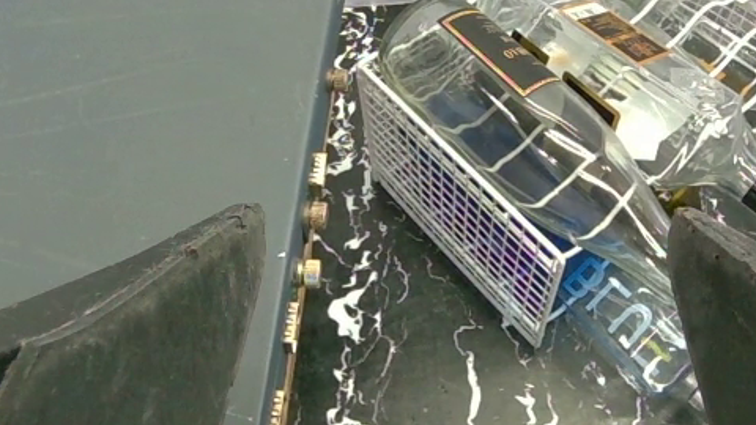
Laterally, the wine bottle at 679,123 lies away from the gripper tips by 0.135 metres right.
For the fingertips to be even with the wine bottle at 679,123, the arm must advance 0.209 metres.
